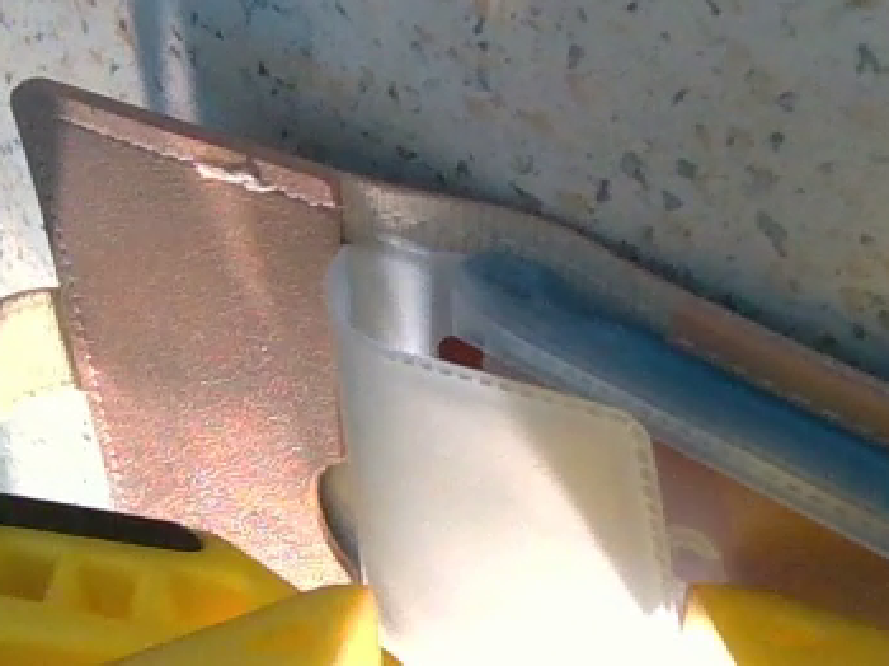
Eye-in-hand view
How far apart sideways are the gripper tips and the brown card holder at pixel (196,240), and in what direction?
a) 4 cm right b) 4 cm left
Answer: b) 4 cm left
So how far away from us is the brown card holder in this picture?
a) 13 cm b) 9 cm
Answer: a) 13 cm
